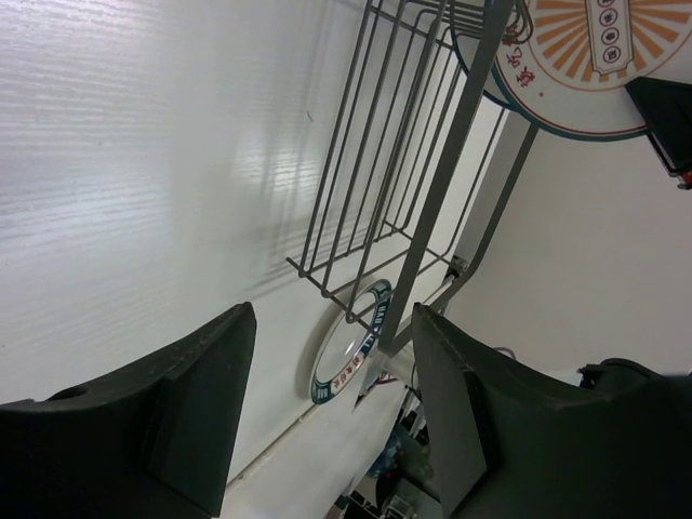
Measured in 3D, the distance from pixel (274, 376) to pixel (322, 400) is 5.7 inches.
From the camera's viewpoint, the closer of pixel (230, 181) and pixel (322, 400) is pixel (230, 181).
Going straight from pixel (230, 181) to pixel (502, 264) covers 38.4 inches.
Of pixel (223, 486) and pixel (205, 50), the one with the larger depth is pixel (205, 50).
